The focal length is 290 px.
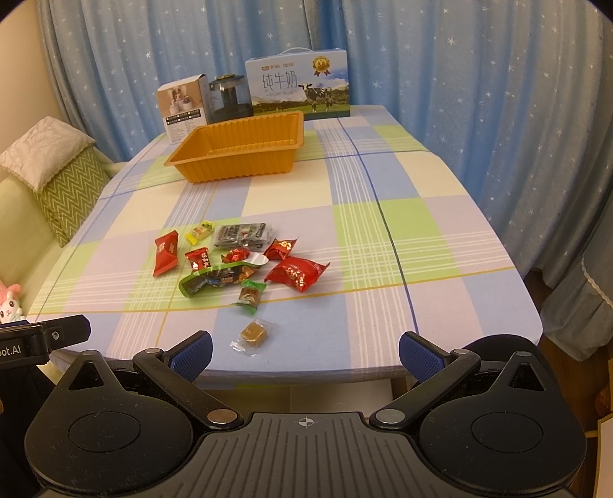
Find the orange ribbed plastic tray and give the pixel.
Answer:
(238, 148)

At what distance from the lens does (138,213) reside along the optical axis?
0.506 metres

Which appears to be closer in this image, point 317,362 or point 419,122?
point 317,362

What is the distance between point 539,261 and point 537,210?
0.369m

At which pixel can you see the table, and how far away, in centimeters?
(440, 238), 37.2 centimeters

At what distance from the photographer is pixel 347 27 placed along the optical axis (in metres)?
0.669

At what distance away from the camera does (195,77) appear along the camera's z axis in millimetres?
663

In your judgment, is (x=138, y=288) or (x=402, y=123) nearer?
(x=138, y=288)

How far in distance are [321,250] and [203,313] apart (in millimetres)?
173

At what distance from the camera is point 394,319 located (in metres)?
0.296

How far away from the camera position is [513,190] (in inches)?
37.34

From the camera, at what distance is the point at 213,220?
45.5cm

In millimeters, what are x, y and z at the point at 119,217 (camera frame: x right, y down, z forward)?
(-396, -102, 509)

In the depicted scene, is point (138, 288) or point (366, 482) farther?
point (138, 288)

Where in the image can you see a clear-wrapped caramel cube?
(253, 335)

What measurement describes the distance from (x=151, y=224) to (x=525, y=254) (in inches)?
54.98

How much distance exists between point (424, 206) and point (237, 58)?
0.919 m

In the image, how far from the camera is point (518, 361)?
2.69 inches

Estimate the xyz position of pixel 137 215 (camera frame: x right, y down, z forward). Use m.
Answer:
(-0.342, -0.099, 0.502)

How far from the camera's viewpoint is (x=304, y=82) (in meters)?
0.672
